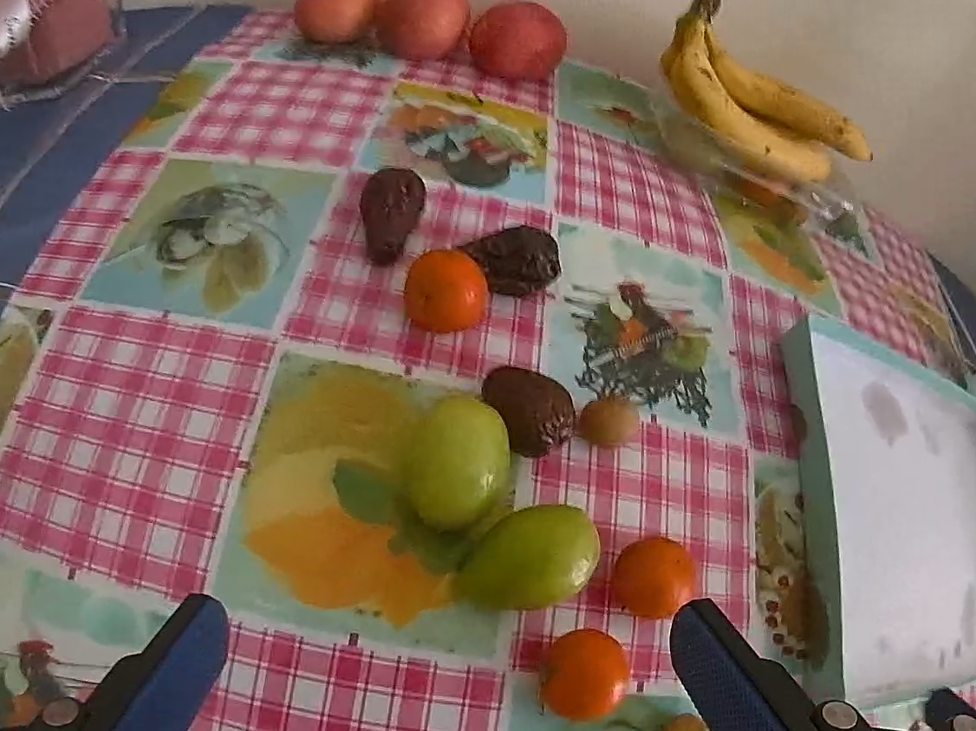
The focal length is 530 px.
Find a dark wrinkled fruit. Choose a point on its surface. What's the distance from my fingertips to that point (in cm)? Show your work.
Where the fingertips would meet: at (443, 580), depth ≈ 13.1 cm
Dark wrinkled fruit: at (530, 401), depth ≈ 21.2 cm
Ahead = object depth − fingertip depth = 21.2 − 13.1 = 8.1 cm
Right of the fingertips ≈ 3.5 cm
Down from the fingertips ≈ -5.1 cm
Total distance = √(ahead² + right² + down²) = √(8.1² + 3.5² + (-5.1)²) = 10.2 cm
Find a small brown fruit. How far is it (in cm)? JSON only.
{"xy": [607, 421], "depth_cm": 22.3}
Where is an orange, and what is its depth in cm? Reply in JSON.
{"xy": [588, 663], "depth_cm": 17.2}
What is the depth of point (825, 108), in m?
0.284
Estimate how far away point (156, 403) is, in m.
0.211
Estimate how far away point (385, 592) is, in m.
0.199
